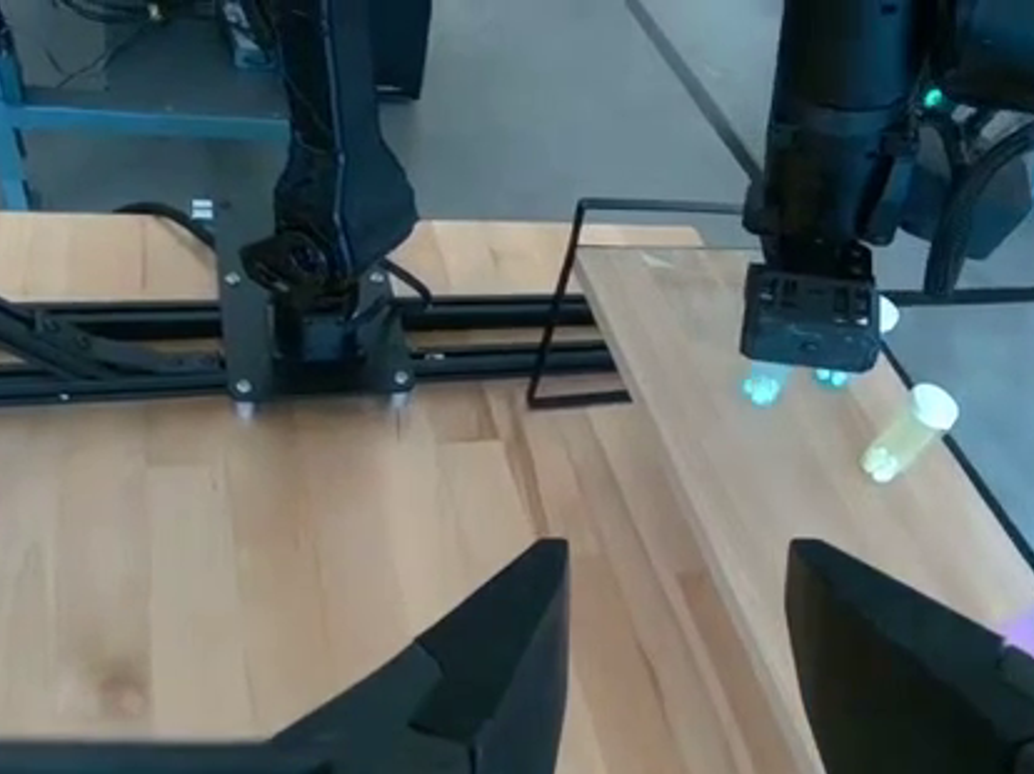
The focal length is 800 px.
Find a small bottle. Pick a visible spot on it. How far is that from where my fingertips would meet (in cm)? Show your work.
Where the fingertips would meet: at (666, 577), depth ~ 10.9 cm
Small bottle: at (927, 420), depth ~ 43.6 cm
Forward = object depth - fingertip depth = 43.6 - 10.9 = 32.7 cm
Right of the fingertips ~ 17.5 cm
Down from the fingertips ~ -3.0 cm
Distance = sqrt(forward**2 + right**2 + down**2) = sqrt(32.7**2 + 17.5**2 + (-3.0)**2) = 37.2 cm
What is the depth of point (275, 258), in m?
0.502
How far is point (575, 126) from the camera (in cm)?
270.1
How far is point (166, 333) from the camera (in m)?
0.563
